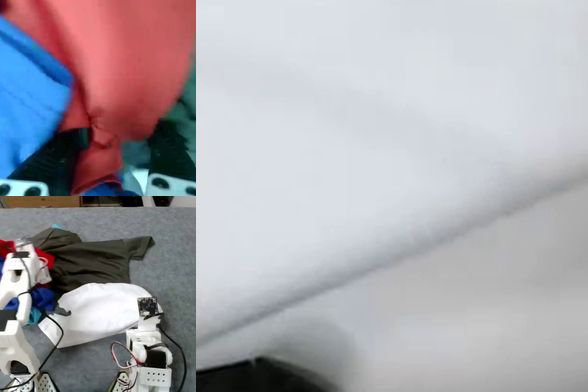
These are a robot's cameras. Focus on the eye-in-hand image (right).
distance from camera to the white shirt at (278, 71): 4.5 inches
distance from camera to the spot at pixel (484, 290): 4.9 inches
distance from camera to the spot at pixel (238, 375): 4.7 inches
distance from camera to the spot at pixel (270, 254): 4.3 inches
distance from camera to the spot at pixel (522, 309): 5.0 inches
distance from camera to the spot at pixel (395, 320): 5.0 inches
